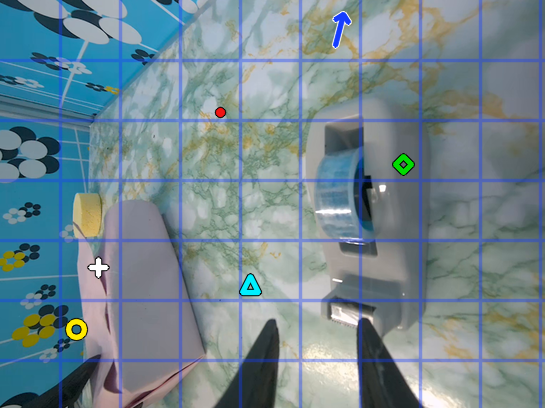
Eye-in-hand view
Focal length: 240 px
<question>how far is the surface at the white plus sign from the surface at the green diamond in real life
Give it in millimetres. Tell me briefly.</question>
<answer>It comes to 349 mm.</answer>
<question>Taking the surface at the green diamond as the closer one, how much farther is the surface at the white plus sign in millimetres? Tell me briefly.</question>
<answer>221 mm farther.</answer>
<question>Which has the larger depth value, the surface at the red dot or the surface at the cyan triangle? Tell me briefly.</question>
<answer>The surface at the red dot is the more distant one.</answer>
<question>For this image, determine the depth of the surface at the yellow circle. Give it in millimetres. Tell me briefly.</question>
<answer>Its depth is about 814 mm.</answer>
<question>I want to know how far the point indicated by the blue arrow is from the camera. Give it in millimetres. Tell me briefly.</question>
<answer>About 167 mm.</answer>
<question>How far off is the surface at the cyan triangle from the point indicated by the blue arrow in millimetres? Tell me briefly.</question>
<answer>I get 233 mm.</answer>
